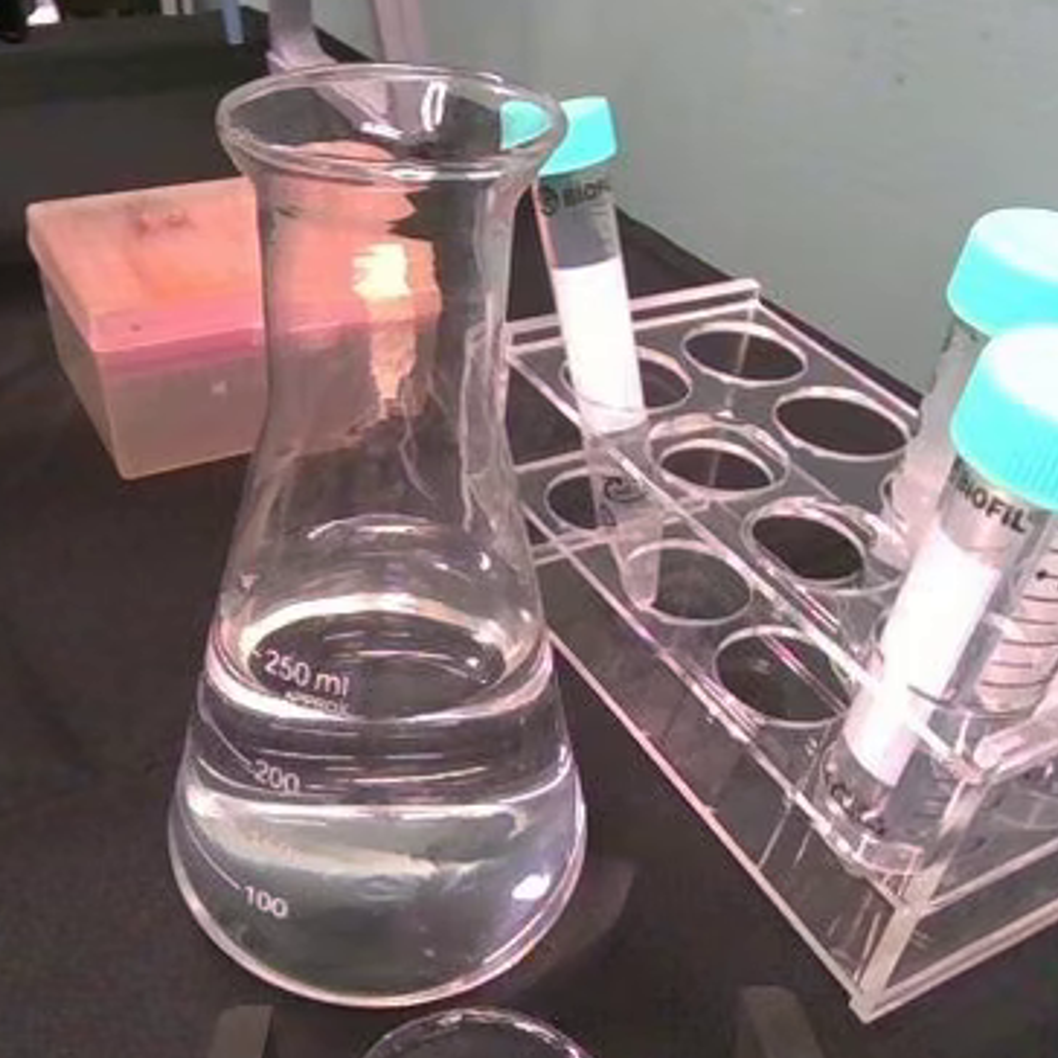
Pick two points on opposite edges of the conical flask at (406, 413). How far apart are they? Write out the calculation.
Actual span: about 15.7 cm
Opposite edges: (365, 1005), (431, 69)
Span in the image = sqrt((431 - 365)^2 + (1005 - 69)^2) = 938 px
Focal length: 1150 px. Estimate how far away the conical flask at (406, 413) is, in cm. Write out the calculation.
Depth = focal length * actual span / span in the image = 1150 * 15.7 / 938 = 19.2 cm
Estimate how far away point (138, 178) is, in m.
0.519
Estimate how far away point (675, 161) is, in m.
0.867
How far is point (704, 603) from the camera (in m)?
0.258
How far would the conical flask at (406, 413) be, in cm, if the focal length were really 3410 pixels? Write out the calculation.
Depth = focal length * actual span / span in the image = 3410 * 15.7 / 938 = 57.1 cm
